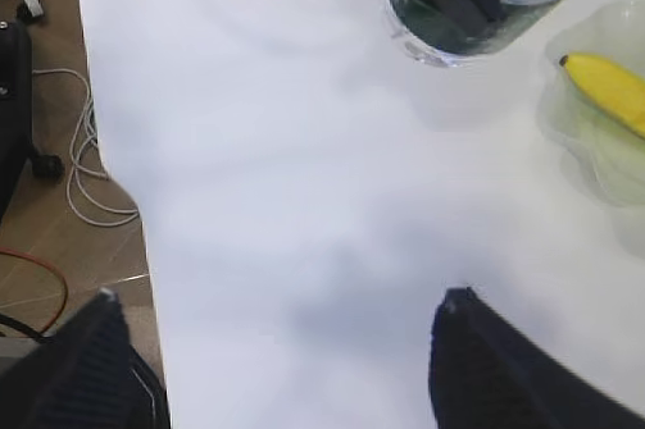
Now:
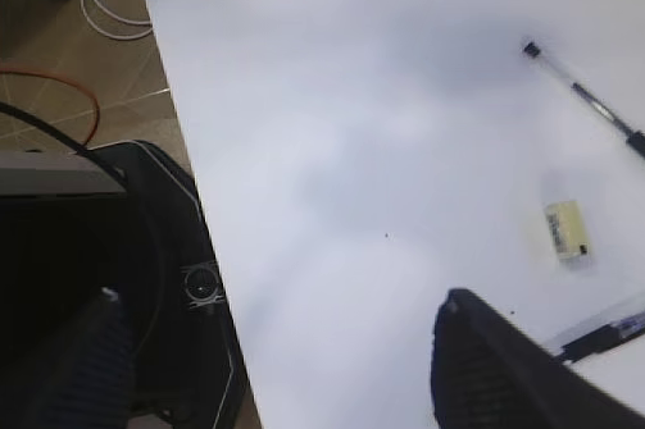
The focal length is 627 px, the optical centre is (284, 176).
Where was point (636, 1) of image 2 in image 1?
[555, 260]
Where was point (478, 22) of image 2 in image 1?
[425, 267]
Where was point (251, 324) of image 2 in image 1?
out of view
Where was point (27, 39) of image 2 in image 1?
[8, 219]
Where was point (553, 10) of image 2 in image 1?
[487, 262]
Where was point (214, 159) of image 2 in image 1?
[189, 376]
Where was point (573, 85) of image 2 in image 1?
hidden
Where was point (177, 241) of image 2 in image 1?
out of view
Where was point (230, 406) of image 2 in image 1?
out of view
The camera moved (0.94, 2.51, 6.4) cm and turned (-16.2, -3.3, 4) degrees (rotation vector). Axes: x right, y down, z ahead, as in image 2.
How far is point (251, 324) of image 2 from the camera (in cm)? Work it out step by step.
Same point in image 1: out of view, so can't triangulate
Estimated depth: about 37.4 cm
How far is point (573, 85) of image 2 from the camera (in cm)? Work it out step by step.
Same point in image 1: hidden, so can't triangulate
Estimated depth: about 39.6 cm
